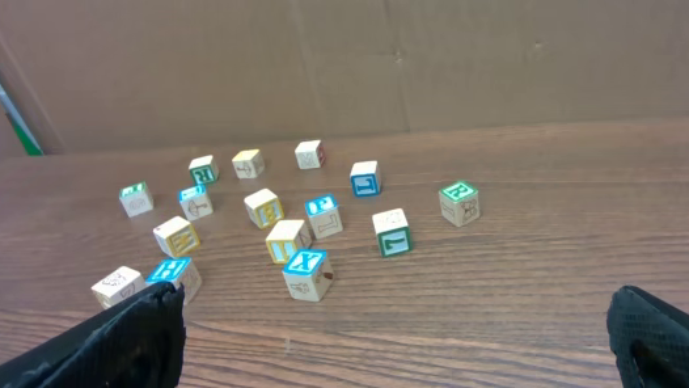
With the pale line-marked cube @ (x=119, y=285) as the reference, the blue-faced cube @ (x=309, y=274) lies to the right in the picture.
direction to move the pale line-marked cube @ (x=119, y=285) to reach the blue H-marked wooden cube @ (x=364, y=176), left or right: right
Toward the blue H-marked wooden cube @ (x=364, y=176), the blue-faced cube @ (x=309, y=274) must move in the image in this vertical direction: up.
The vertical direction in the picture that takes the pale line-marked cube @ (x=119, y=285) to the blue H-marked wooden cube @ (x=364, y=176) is up.
